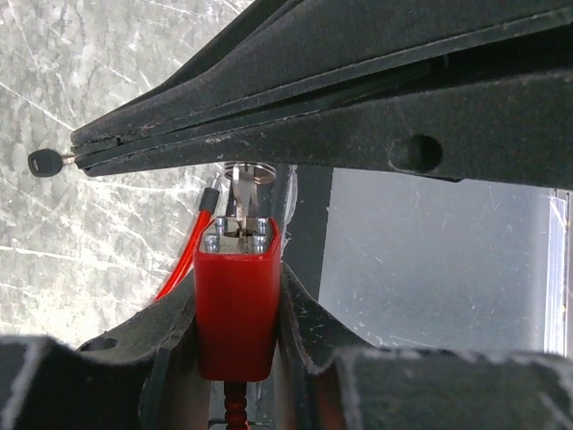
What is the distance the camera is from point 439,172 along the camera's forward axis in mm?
80

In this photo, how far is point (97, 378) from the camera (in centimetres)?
4.3

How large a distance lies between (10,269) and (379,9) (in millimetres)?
407

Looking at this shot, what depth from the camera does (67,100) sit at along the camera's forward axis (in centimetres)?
40.0

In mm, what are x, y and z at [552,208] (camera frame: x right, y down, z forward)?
(417, -10, 670)

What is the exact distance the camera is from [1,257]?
1.189 ft

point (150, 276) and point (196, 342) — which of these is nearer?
point (196, 342)

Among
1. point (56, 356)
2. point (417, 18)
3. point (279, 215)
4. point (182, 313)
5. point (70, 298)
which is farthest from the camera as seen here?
point (279, 215)

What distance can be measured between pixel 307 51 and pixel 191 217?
14.82 inches

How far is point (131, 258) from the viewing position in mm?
408

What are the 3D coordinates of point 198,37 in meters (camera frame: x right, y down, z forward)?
(-0.099, -0.200, 0.463)

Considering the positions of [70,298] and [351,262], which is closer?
[70,298]

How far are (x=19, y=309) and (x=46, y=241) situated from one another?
6.5 centimetres

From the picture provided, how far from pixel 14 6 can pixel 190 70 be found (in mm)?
402

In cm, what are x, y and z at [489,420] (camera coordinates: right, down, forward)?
(1.5, 1.5, 3.1)

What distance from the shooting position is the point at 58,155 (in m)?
0.39

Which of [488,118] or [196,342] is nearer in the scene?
[488,118]

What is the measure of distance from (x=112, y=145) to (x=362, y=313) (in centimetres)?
45.1

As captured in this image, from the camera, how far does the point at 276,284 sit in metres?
0.09

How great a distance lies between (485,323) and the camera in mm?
582

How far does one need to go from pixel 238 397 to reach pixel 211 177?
1.213 feet

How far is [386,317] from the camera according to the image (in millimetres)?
518

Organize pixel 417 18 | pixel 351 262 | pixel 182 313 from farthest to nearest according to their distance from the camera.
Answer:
pixel 351 262 > pixel 182 313 > pixel 417 18
